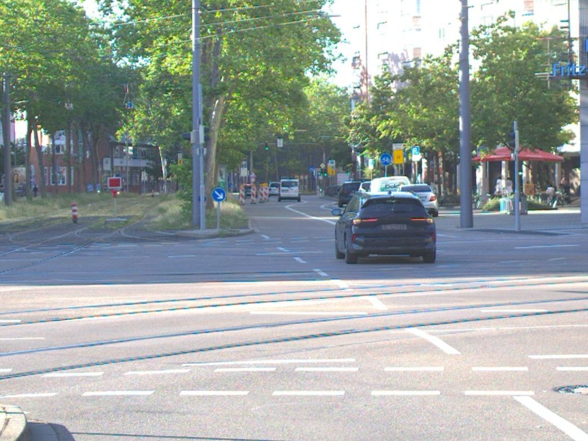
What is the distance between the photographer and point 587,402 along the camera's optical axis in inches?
538

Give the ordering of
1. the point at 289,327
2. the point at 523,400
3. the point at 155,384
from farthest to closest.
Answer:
the point at 289,327, the point at 155,384, the point at 523,400

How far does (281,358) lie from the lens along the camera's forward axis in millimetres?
17349

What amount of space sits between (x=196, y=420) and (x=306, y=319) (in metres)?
9.59

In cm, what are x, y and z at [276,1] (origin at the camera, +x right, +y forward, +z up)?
(-72, 7871, 879)

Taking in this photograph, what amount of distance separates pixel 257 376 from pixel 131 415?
2.64 metres

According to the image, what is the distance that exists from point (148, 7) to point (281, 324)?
52.3 m

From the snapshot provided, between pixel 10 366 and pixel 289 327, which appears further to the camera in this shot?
pixel 289 327

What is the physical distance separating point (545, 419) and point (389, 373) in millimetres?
3150

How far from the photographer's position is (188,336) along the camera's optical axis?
20434mm

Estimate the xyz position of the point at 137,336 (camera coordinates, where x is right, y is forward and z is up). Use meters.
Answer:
(-1.63, 20.26, -1.20)

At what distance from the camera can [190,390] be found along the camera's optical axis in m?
14.6

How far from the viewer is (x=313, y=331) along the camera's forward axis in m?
20.5

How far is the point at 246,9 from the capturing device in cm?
7499

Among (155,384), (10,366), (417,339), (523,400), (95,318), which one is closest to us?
(523,400)

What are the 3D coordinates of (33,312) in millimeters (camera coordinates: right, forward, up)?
(-3201, 24077, -1121)

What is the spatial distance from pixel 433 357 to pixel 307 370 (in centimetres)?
148

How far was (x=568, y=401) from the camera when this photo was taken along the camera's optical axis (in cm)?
1371

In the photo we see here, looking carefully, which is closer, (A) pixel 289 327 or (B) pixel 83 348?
(B) pixel 83 348

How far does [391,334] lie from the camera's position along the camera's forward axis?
20.1 metres

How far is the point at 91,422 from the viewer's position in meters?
12.7

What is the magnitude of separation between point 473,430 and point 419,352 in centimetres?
542

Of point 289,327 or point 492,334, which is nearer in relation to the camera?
point 492,334
